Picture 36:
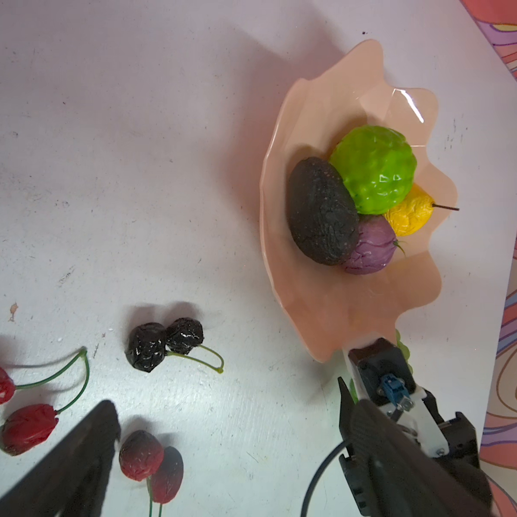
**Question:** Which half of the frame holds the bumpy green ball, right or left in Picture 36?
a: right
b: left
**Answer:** a

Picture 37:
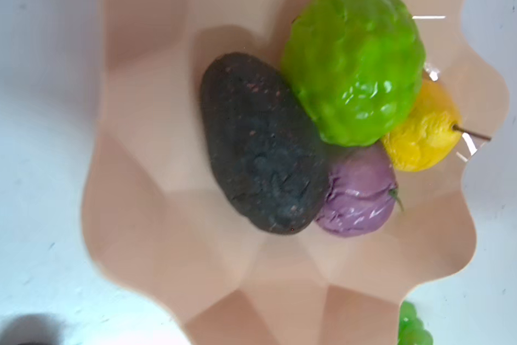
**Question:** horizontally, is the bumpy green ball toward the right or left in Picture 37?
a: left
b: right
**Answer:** b

